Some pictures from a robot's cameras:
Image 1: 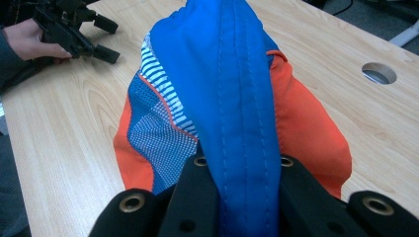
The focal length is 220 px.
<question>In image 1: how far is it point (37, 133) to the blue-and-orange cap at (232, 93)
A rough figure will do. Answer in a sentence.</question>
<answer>A straight line from point (37, 133) to the blue-and-orange cap at (232, 93) would be 359 mm long.</answer>
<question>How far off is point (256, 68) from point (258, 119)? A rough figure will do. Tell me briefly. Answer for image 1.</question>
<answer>Straight-line distance, point (258, 119) to point (256, 68): 20 mm.</answer>
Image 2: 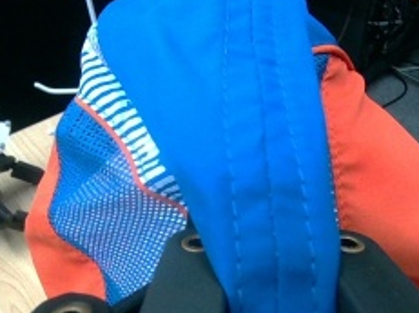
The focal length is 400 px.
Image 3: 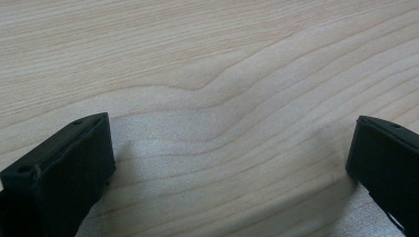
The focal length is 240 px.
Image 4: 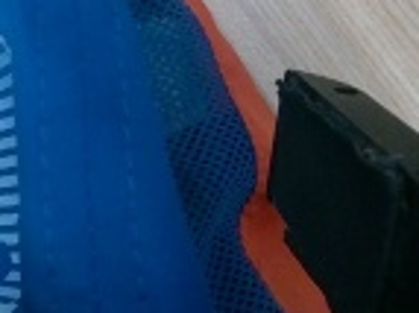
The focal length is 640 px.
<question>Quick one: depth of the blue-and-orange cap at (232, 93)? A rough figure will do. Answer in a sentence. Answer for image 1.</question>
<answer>The blue-and-orange cap at (232, 93) has a depth from the camera of 76 mm.</answer>
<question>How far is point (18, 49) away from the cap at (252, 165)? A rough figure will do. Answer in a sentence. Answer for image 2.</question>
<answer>Taking depth into account, point (18, 49) and the cap at (252, 165) are 1502 mm apart.</answer>
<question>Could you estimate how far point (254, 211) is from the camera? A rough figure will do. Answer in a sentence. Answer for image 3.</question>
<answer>Seen from the camera, point (254, 211) lies at a depth of 95 mm.</answer>
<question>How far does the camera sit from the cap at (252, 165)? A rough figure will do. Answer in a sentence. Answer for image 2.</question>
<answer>The range from the camera to the cap at (252, 165) is 71 mm.</answer>
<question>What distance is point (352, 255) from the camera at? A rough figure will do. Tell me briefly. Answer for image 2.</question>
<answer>Looking through the camera, point (352, 255) is about 75 mm away.</answer>
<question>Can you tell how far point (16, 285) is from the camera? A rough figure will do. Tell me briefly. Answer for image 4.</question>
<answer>The distance from the camera to point (16, 285) is 128 mm.</answer>
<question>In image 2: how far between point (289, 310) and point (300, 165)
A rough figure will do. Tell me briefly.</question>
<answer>The distance of point (289, 310) from point (300, 165) is about 25 mm.</answer>
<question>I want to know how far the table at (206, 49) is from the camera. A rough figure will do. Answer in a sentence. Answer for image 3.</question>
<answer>By my estimate, the table at (206, 49) is 127 mm from the camera.</answer>
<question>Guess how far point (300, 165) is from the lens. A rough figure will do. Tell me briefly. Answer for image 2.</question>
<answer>Along the camera's viewing axis, point (300, 165) is 72 mm out.</answer>
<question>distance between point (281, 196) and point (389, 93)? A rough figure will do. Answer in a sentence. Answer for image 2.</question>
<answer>The real-world distance between point (281, 196) and point (389, 93) is approximately 1951 mm.</answer>
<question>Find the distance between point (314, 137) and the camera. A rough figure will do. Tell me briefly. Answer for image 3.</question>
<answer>Point (314, 137) has a depth from the camera of 111 mm.</answer>
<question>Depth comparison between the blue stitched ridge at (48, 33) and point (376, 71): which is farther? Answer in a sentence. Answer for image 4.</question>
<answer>Comparing point (376, 71) and the blue stitched ridge at (48, 33), the more distant object is point (376, 71).</answer>
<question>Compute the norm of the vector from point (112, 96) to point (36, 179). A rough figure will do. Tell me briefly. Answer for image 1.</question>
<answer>Straight-line distance, point (112, 96) to point (36, 179): 152 mm.</answer>
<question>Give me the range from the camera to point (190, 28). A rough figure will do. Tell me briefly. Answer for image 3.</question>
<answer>The picture puts point (190, 28) at a depth of 133 mm.</answer>
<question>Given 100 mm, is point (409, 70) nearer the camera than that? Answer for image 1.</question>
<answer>no</answer>
